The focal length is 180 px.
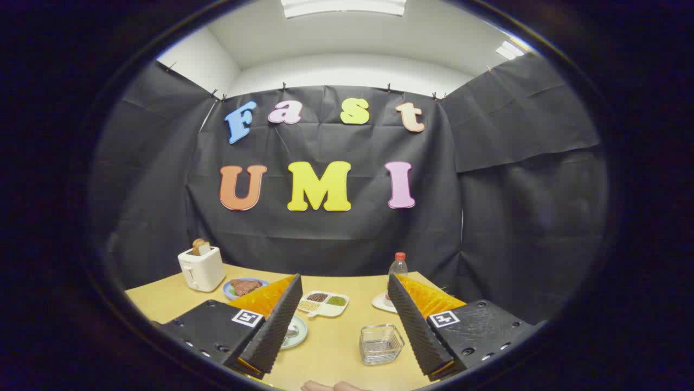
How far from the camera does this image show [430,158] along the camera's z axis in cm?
100.5

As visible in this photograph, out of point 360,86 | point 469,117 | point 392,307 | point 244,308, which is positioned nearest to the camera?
point 244,308

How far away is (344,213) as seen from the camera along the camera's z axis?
3.146 feet

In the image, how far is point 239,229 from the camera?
0.849m

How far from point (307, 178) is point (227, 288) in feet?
2.505

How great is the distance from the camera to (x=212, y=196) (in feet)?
2.697

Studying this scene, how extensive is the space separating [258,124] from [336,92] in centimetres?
59.6

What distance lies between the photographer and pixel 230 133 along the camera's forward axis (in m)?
0.896

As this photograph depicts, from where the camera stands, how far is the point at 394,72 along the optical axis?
107.2 cm

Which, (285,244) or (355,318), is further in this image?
(285,244)

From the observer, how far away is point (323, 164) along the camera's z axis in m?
0.968

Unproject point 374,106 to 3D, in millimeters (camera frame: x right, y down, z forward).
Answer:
(157, -731, 1036)

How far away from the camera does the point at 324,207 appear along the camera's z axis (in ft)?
3.133

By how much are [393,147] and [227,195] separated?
1075mm

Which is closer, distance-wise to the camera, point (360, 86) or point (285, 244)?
point (285, 244)

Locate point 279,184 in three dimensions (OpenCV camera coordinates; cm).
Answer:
(-40.8, -9.8, 92.4)

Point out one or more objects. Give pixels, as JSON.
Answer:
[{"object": "wooden table", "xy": [335, 348]}, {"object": "plate", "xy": [301, 334]}, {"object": "wire cutlery holder", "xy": [381, 342]}]

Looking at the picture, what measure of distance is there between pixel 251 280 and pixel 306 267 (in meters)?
0.379
